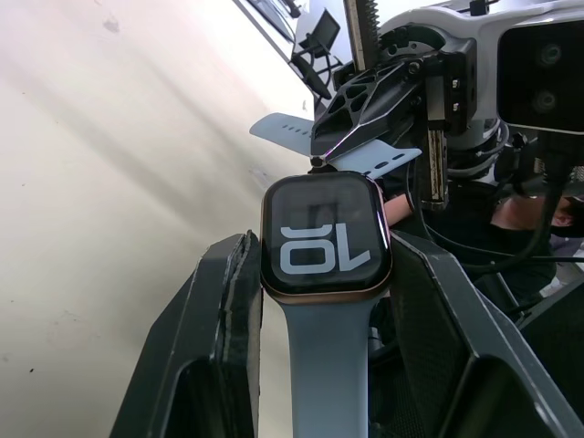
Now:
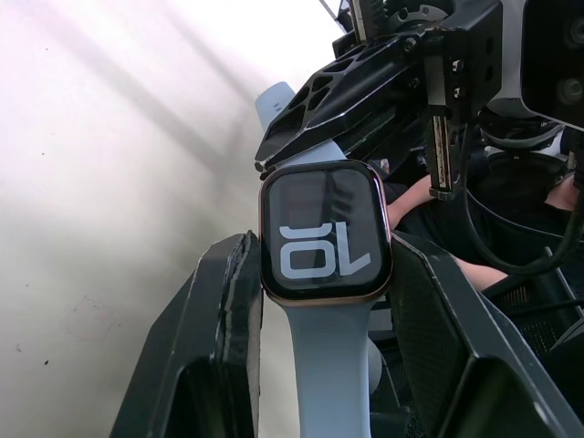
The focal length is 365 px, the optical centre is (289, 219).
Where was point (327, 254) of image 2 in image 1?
moved
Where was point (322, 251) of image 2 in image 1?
moved
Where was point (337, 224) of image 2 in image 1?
moved
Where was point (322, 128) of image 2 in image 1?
moved
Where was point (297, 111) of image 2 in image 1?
moved
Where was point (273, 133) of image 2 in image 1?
moved
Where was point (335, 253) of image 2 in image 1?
moved
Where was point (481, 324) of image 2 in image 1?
on the gripper
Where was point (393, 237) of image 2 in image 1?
on the gripper
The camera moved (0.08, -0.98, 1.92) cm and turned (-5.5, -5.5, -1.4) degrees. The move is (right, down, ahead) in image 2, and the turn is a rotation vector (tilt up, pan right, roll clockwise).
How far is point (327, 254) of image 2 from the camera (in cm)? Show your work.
Same point in image 1: it moved, so can't triangulate
Estimated depth ≈ 9.2 cm
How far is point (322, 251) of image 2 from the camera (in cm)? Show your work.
Same point in image 1: it moved, so can't triangulate
Estimated depth ≈ 9.3 cm
